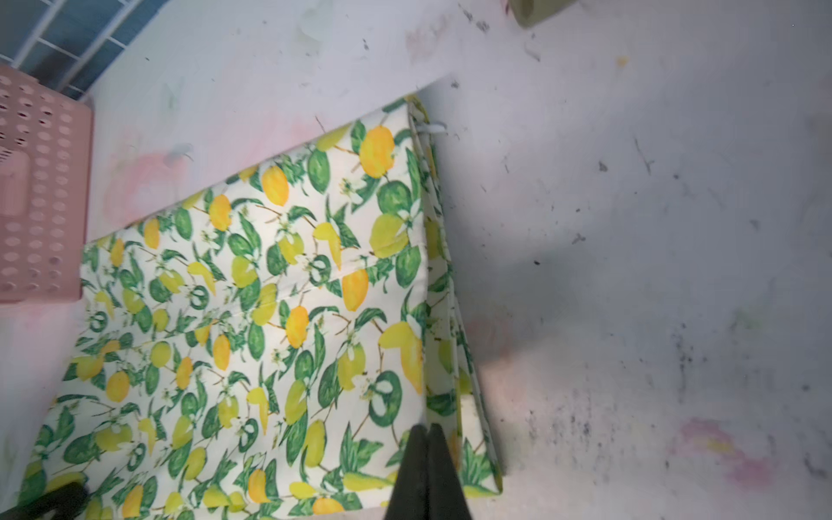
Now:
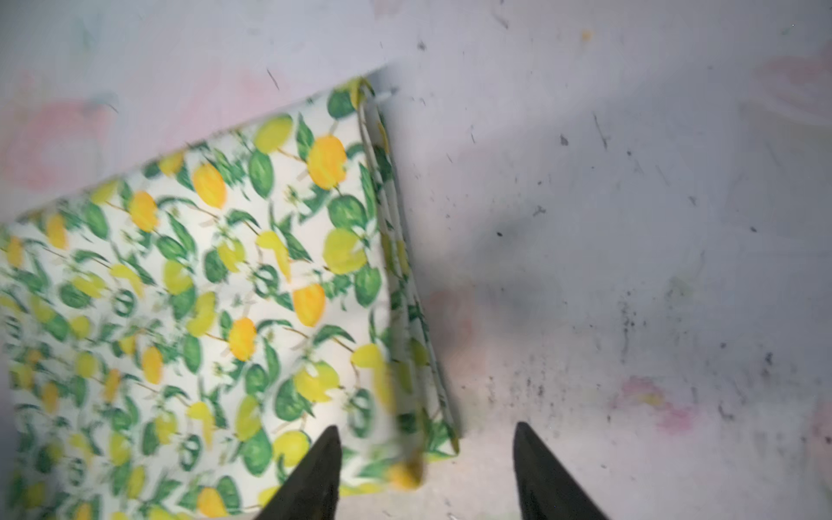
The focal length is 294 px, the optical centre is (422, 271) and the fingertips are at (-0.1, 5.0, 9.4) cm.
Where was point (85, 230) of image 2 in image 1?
[173, 232]
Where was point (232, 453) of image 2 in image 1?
[281, 437]
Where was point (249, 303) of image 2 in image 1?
[304, 292]
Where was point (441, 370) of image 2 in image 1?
[480, 400]
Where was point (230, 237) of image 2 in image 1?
[290, 232]
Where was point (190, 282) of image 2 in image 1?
[255, 275]
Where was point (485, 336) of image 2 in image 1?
[525, 367]
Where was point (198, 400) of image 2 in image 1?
[257, 385]
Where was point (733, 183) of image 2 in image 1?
[803, 206]
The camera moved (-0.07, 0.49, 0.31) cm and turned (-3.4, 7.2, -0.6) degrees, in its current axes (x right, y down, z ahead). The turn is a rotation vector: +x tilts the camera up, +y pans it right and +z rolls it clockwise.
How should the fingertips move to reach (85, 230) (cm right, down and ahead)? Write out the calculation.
Match in image 1: (173, 232)
Lens distortion: small, but non-square pixels can throw off triangulation
Depth by eye ≈ 20.1 cm
Right of the camera ≈ -23.2 cm
Down from the camera ≈ -2.7 cm
From the fingertips = (right, down, depth) − fingertips = (-23.2, -2.7, 20.1) − (-0.1, 5.0, 9.4) = (-23.1, -7.7, 10.7) cm
Is that point where the fingertips would close? no
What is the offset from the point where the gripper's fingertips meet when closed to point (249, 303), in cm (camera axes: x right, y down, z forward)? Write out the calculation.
Match in image 1: (304, 292)
Lens distortion: small, but non-square pixels can throw off triangulation
Depth by eye ≈ 17.1 cm
Right of the camera ≈ -10.2 cm
Down from the camera ≈ 1.8 cm
From the fingertips = (right, down, depth) − fingertips = (-10.2, 1.8, 17.1) − (-0.1, 5.0, 9.4) = (-10.1, -3.2, 7.7) cm
Is that point where the fingertips would close? no
